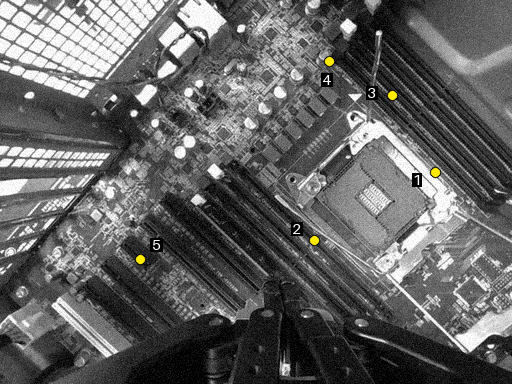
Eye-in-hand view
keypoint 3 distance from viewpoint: 199 mm
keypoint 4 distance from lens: 200 mm
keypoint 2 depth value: 207 mm
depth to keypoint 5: 210 mm
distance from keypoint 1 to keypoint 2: 90 mm
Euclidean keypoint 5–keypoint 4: 178 mm
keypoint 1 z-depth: 204 mm
